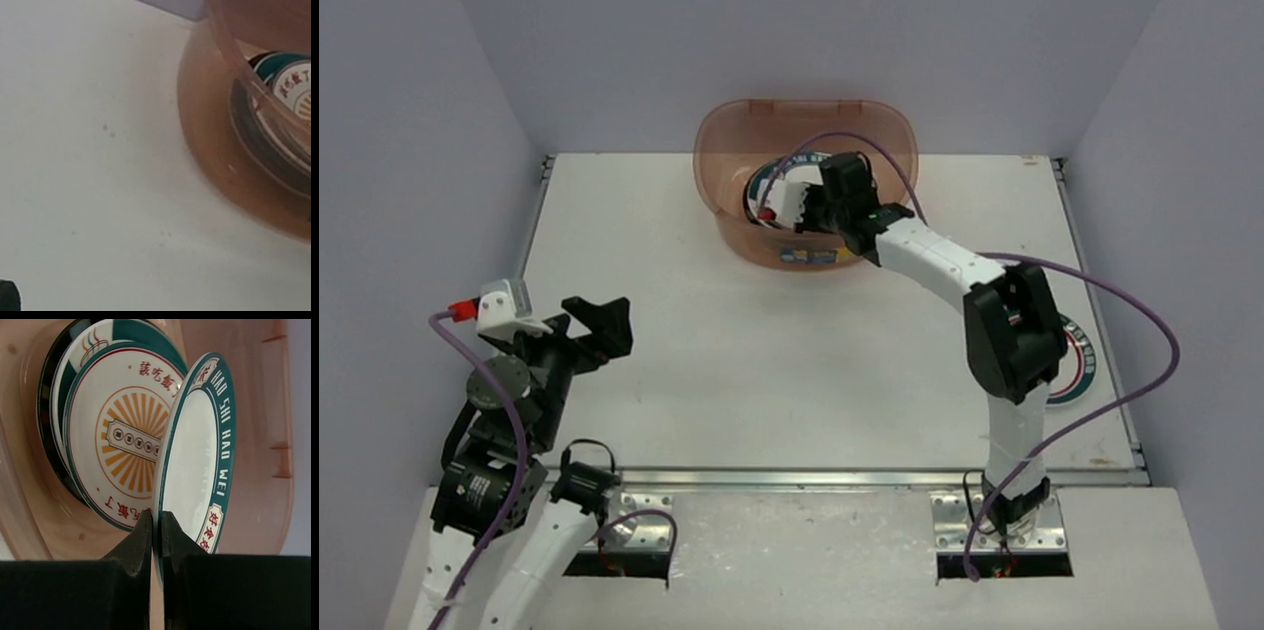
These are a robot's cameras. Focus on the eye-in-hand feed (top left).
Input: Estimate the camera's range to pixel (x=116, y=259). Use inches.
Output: Approximately 18.9in
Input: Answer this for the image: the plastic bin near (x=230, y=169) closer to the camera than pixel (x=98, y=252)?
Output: No
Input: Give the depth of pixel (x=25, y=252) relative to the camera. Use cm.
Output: Approximately 45.6cm
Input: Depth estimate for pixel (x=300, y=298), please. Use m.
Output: Approximately 0.520m
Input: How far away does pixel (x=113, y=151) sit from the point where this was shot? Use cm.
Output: Approximately 55.8cm
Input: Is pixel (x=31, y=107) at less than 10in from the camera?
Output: No
